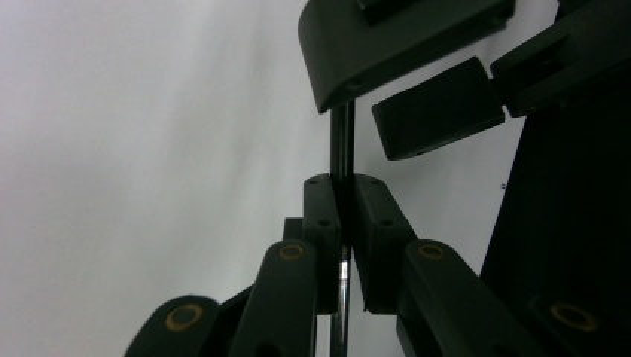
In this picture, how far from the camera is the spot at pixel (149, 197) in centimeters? Roughly 15.4 centimeters
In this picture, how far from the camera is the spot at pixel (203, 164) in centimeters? Roughly 15.6 centimeters
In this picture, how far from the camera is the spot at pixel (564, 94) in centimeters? Roughly 9.7 centimeters
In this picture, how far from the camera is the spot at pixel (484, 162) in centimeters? Roughly 17.1 centimeters
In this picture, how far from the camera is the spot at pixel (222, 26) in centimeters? Roughly 15.7 centimeters
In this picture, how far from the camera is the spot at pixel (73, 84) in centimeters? Roughly 15.0 centimeters
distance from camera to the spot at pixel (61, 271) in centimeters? Roughly 15.0 centimeters
